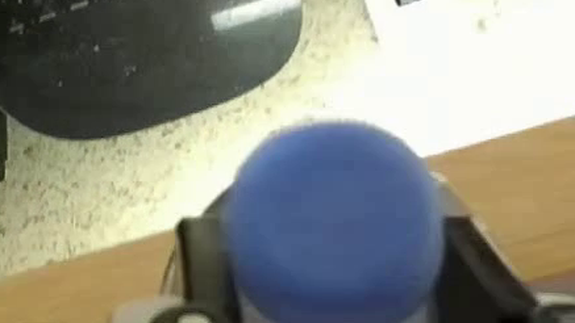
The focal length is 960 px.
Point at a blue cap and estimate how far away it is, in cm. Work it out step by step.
Pixel: (332, 209)
Edge pixels: (224, 232), (442, 232)
Apparent size = 442 - 224 = 218 px
True size: about 3.4 cm
Depth = focal length * true size / apparent size = 960 * 3.4 / 218 = 15.0 cm
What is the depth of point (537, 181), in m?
0.379
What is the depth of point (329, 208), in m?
0.150
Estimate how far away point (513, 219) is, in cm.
37.3
